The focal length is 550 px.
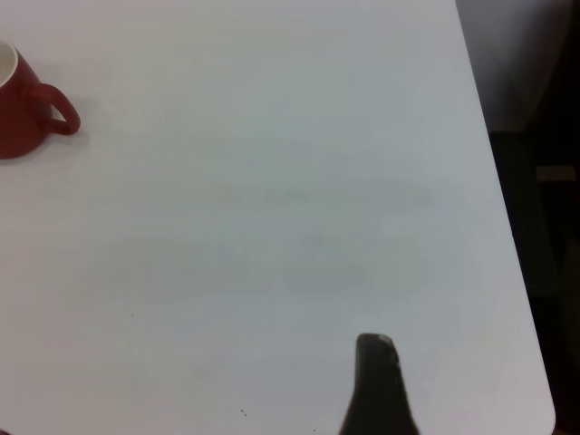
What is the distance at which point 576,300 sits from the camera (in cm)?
77.5

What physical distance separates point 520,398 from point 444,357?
6.5 centimetres

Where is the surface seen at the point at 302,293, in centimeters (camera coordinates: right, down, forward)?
(1.5, 6.3, 48.6)

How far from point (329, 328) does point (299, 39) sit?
13.44 inches

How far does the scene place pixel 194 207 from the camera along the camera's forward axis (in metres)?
0.524

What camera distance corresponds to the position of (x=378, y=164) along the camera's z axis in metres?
0.554

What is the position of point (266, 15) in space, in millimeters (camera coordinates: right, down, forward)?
(-21, -242, 650)

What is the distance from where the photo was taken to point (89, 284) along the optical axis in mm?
485

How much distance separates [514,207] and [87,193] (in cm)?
60.8

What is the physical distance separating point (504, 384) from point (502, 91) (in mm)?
696

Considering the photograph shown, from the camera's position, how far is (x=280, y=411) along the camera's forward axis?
439mm

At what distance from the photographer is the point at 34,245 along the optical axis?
502mm

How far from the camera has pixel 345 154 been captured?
22.00 inches

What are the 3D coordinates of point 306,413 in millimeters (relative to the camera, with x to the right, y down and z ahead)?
(17, 152, 438)

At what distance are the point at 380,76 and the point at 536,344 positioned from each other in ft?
1.043

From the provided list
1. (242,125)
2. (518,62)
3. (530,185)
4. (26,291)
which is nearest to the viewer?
(26,291)

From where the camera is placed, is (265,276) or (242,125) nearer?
(265,276)

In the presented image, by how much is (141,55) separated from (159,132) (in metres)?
0.109

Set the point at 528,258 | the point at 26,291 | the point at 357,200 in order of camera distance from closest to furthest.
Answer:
1. the point at 26,291
2. the point at 357,200
3. the point at 528,258

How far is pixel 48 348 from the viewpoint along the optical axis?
0.457 meters

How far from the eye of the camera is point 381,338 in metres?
0.468

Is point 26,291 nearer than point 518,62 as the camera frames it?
Yes
